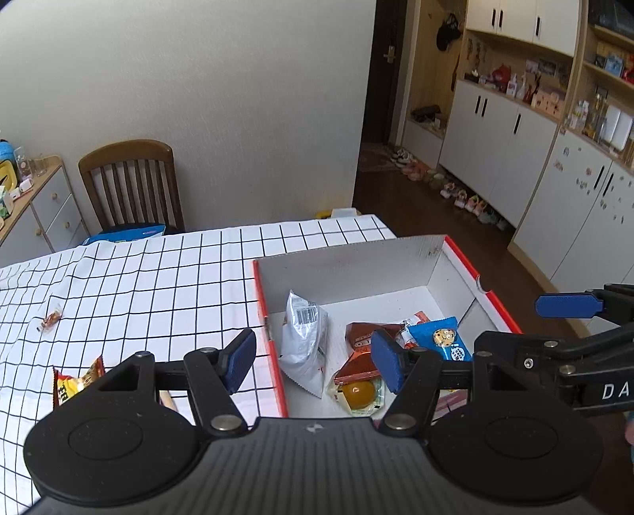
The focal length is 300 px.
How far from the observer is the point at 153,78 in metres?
0.77

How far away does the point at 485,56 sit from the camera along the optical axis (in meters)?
1.65

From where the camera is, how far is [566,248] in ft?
4.13

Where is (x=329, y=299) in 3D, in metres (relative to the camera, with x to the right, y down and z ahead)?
(0.023, 0.051, 0.421)

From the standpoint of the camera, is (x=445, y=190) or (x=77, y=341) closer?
(x=77, y=341)

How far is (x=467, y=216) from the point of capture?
2026mm

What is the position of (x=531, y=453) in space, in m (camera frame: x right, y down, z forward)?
(0.045, 0.039, 0.039)

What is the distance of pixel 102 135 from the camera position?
82.7cm

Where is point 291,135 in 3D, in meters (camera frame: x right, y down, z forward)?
(-0.088, -0.510, 1.095)

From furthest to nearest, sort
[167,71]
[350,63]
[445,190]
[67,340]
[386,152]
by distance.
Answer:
[386,152], [445,190], [350,63], [167,71], [67,340]

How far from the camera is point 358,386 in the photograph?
30.3 centimetres

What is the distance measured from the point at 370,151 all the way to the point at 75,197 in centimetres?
253.8

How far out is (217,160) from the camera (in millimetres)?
1072

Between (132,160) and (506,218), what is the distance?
217.7 cm

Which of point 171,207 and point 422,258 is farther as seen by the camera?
point 171,207

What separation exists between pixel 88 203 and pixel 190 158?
503 millimetres

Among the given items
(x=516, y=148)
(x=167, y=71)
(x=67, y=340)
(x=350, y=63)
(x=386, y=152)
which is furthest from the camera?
(x=386, y=152)

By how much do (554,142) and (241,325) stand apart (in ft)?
6.13

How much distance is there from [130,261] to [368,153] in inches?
103.53

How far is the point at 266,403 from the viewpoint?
12.32 inches

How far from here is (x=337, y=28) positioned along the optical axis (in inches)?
32.69

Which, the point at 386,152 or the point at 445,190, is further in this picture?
the point at 386,152

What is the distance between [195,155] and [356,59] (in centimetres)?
72.8
